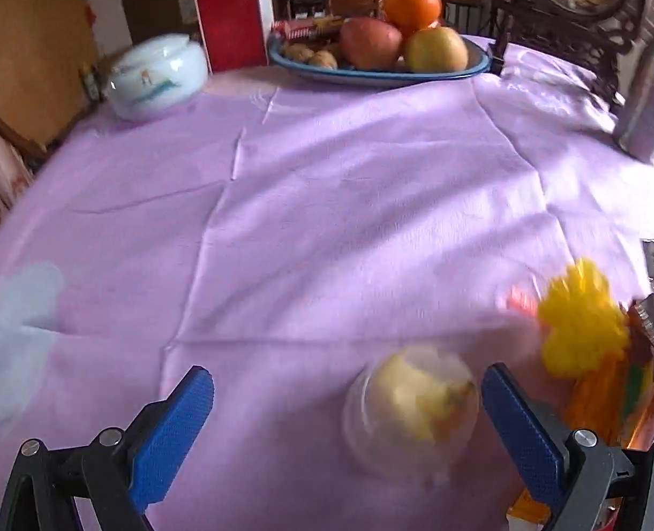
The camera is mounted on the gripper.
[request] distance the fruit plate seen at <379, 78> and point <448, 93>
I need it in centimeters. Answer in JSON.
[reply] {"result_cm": 7.5}
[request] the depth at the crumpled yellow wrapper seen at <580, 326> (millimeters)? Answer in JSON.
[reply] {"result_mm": 106}
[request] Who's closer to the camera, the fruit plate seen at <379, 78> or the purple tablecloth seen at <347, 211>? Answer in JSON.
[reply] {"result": "purple tablecloth"}
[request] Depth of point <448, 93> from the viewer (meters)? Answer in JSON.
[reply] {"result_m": 0.301}
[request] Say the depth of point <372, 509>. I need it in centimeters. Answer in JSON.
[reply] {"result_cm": 10.3}
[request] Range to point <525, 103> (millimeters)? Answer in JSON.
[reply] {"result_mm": 310}
